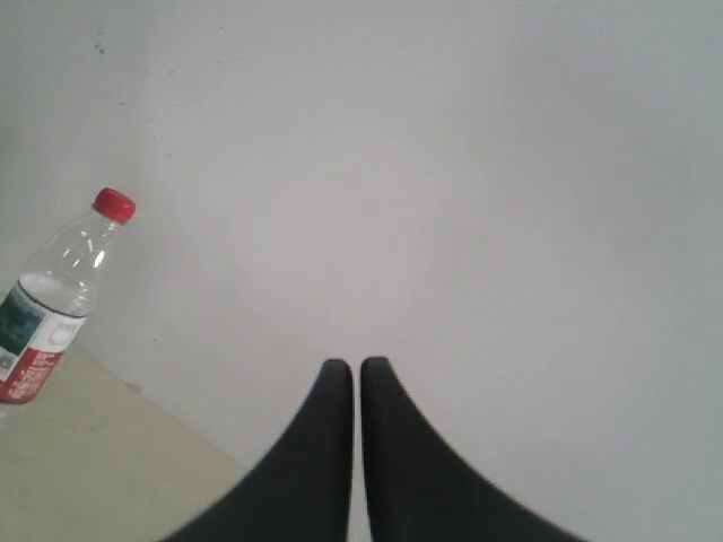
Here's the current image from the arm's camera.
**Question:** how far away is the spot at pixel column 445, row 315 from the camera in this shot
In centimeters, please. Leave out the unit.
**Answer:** 67.6

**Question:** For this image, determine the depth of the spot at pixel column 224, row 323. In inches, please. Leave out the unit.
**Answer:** 27.0

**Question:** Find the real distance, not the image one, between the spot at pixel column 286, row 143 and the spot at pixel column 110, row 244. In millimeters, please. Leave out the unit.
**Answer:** 253

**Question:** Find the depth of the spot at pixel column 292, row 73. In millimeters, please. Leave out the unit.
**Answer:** 677

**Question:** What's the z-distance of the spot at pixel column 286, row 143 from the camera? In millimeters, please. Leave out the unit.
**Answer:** 678

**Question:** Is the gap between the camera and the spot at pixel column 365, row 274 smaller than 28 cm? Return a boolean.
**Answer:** False

